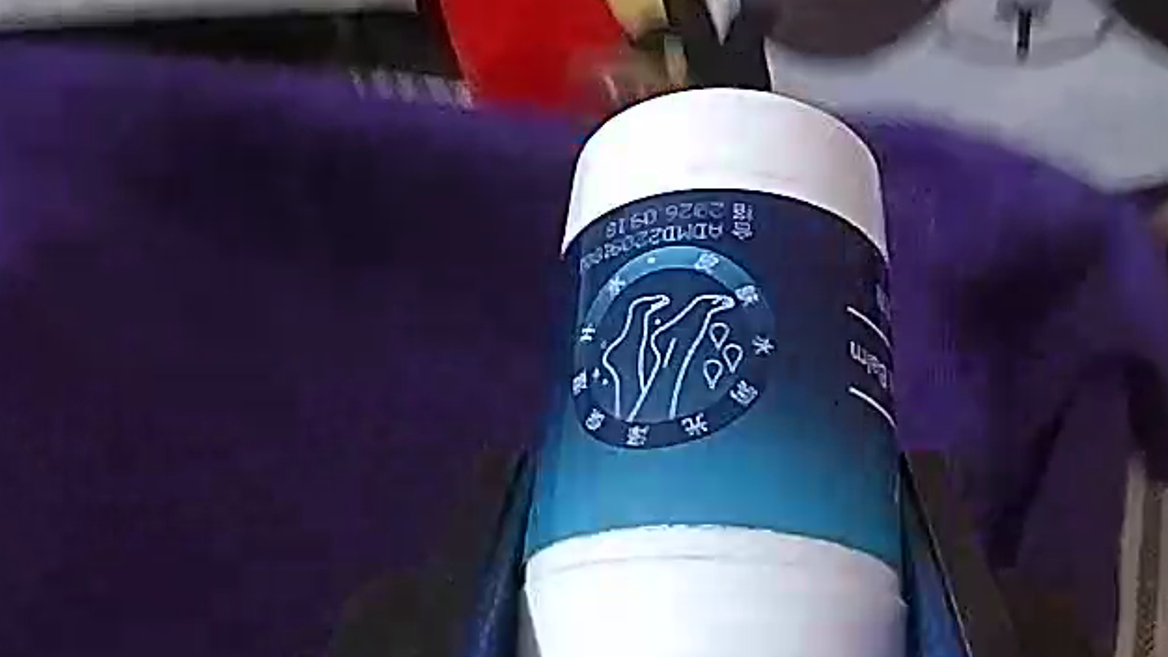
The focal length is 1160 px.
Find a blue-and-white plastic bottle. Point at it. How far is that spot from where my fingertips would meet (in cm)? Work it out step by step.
Where the fingertips would meet: at (721, 512), depth ~ 12.9 cm
Blue-and-white plastic bottle: at (719, 471), depth ~ 9.1 cm
Ahead = object depth - fingertip depth = 9.1 - 12.9 = -3.8 cm
Right of the fingertips ~ 0.0 cm
Down from the fingertips ~ -1.4 cm
Distance = sqrt(ahead**2 + right**2 + down**2) = sqrt((-3.8)**2 + 0.0**2 + (-1.4)**2) = 4.0 cm
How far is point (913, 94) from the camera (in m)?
0.197
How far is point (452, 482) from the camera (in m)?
0.202
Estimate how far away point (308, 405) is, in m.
0.212
